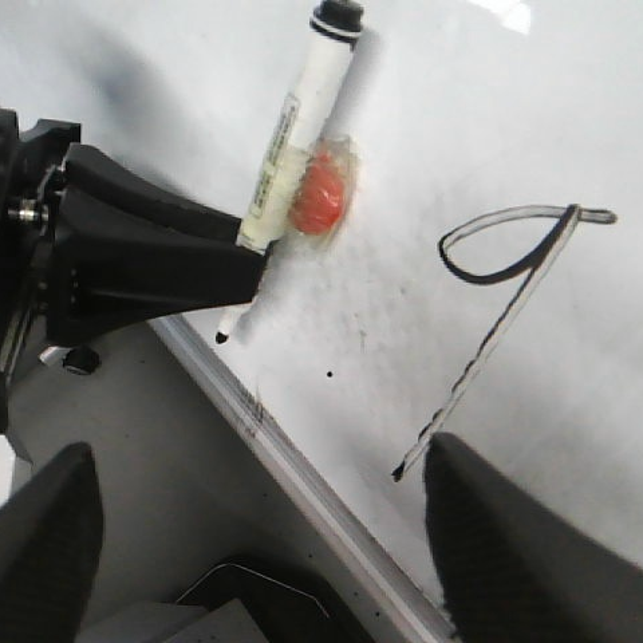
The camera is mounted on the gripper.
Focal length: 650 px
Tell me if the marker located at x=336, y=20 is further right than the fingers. Yes
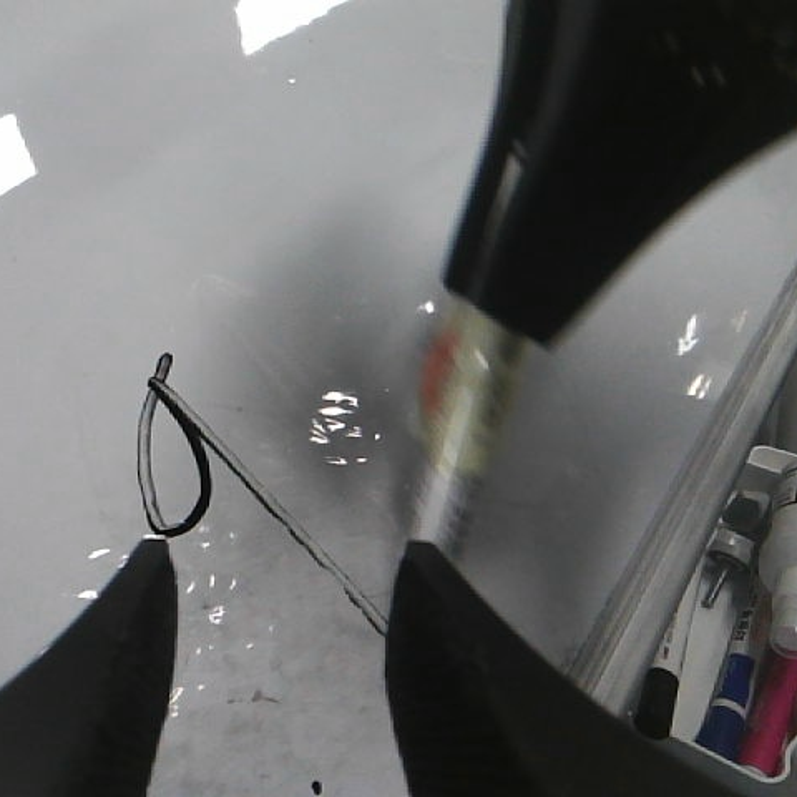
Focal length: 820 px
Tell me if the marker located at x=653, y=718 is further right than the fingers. Yes
